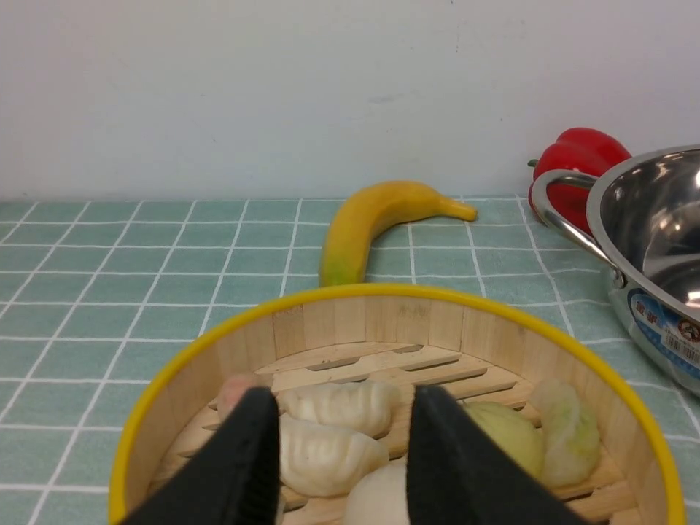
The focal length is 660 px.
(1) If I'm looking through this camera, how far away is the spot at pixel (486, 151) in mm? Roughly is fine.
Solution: roughly 562mm
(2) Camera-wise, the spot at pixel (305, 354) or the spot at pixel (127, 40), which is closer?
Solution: the spot at pixel (305, 354)
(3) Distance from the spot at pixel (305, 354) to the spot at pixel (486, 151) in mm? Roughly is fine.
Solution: roughly 271mm
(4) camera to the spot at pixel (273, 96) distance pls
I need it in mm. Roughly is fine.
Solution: roughly 543mm
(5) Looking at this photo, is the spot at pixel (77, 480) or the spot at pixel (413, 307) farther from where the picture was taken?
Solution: the spot at pixel (413, 307)
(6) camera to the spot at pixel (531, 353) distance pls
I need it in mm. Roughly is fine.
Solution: roughly 349mm
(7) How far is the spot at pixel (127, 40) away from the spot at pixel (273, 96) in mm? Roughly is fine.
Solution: roughly 121mm
